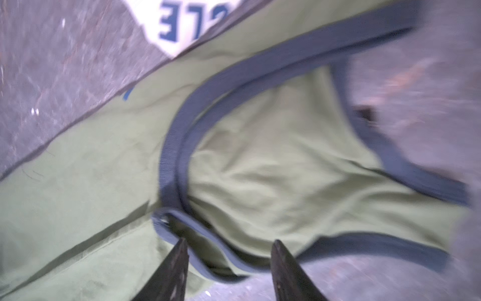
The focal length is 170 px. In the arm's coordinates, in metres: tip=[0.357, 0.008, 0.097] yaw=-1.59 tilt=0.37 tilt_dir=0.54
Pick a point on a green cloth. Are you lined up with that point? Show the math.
Green cloth: pixel (288, 180)
Going straight down, the gripper lands at: (245, 189)
Error right in the image: about 0.043 m
Error up in the image: about 0.012 m
Image right, in the arm's axes = (cos(yaw), sin(yaw)) = (cos(-1.59), sin(-1.59)) = (-0.019, -1.000)
Image up, in the arm's axes = (-sin(yaw), cos(yaw)) = (1.000, -0.019)
Move = error right * image right + error up * image up = 0.043 * (-0.019, -1.000) + 0.012 * (1.000, -0.019) = (0.011, -0.043) m
Goal = tip + move = (0.357, 0.008) + (0.011, -0.043) = (0.368, -0.035) m
Length of the move = sqrt(0.011^2 + (-0.043)^2) = 0.044 m
Lined up (within 0.02 m)? 0.044 >= 0.02, so no
